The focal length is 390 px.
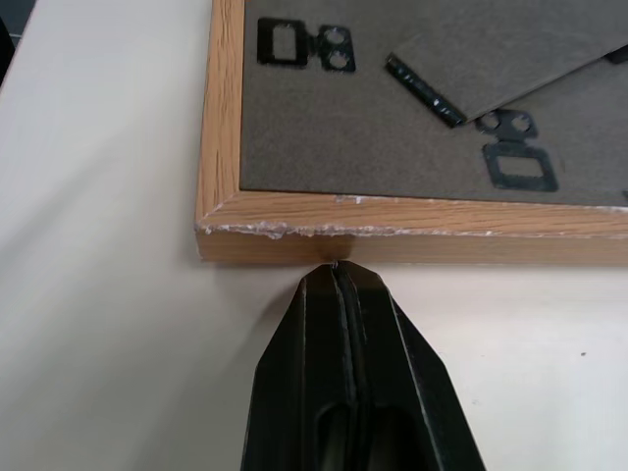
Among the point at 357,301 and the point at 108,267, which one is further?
the point at 108,267

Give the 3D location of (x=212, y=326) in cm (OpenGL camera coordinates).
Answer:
(-2.4, -2.3, -9.7)

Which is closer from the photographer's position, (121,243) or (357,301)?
(357,301)

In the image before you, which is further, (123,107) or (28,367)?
(123,107)

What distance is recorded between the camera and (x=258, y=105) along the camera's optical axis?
9.8 cm

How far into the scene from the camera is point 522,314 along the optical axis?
112mm

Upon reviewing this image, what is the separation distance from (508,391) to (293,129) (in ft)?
0.29

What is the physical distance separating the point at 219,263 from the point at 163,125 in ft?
0.17

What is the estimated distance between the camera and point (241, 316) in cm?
9.9

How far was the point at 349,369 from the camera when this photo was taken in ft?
0.20

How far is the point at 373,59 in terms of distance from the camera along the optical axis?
11.5 centimetres

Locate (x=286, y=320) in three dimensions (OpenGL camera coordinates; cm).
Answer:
(-0.4, -1.6, -7.4)

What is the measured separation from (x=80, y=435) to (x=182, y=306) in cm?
3.4

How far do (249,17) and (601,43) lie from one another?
0.12 metres

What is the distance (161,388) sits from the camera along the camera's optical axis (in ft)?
0.29

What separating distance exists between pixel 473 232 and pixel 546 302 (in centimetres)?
4.6

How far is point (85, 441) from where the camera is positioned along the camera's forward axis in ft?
0.27

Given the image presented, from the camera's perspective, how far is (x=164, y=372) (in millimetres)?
92

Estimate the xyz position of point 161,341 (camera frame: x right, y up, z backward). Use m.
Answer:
(-0.036, -0.026, -0.095)

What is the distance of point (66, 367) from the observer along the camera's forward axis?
0.09 metres

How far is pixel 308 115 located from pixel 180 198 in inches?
1.70
